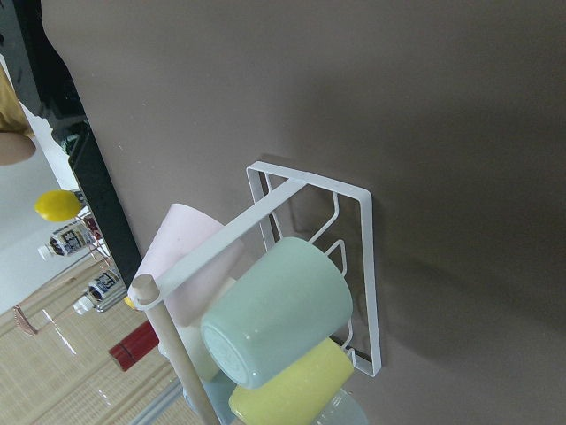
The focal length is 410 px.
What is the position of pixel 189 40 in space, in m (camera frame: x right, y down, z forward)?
(-0.085, -0.158, 0.373)

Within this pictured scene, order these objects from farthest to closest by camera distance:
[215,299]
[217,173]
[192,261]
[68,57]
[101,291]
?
[101,291] → [68,57] → [217,173] → [215,299] → [192,261]

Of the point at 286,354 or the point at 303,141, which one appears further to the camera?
the point at 303,141

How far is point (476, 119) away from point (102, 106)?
0.495 meters

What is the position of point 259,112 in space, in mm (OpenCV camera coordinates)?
(-21, -90, 361)

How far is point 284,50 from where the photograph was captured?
0.308 metres

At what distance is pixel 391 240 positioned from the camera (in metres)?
0.335

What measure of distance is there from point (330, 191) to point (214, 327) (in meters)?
0.160

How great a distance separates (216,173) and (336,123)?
191mm

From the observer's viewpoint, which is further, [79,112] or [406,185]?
[79,112]

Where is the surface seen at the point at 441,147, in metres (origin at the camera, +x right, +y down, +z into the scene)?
(0.102, -0.043, 0.264)

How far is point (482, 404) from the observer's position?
1.200 feet

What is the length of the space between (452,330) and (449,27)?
0.778 ft

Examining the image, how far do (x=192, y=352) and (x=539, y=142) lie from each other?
290 mm

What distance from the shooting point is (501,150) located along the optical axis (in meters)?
0.240

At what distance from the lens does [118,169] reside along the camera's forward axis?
64.6cm

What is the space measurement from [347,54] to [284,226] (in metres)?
0.198

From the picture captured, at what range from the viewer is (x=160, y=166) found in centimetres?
54.3

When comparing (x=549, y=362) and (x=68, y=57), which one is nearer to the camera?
(x=549, y=362)

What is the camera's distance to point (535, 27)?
19.9cm

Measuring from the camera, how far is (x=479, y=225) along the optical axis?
275mm

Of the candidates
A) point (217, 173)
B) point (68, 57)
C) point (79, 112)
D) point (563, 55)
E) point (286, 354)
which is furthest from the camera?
point (79, 112)

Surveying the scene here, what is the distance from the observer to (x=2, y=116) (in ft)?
3.978
